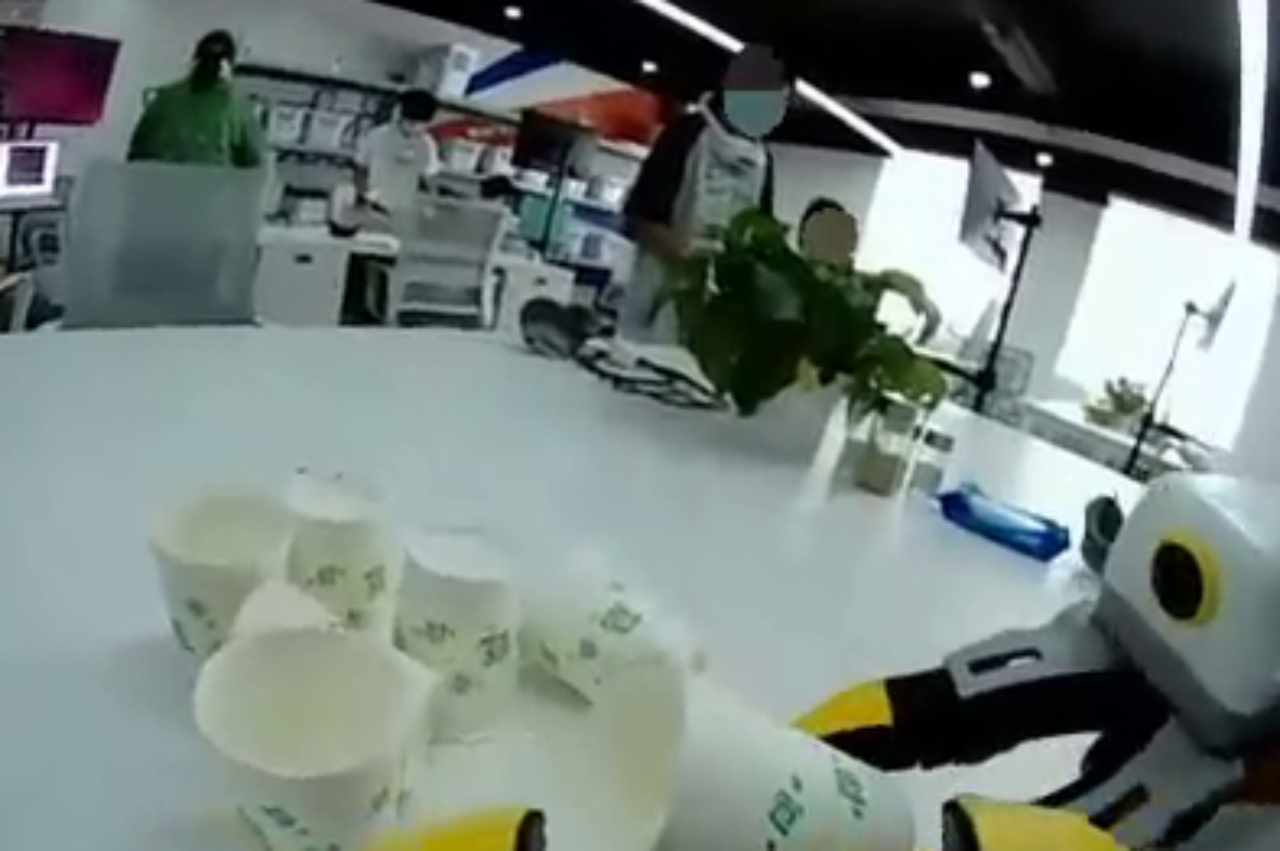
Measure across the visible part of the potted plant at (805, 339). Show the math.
Physical span: about 37.7 cm
Endpoints: (674, 283), (940, 397)
Span in the image = sqrt((940 - 674)^2 + (397 - 283)^2) = 289 px
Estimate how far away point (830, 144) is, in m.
6.270
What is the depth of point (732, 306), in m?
0.820
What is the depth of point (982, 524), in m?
0.810
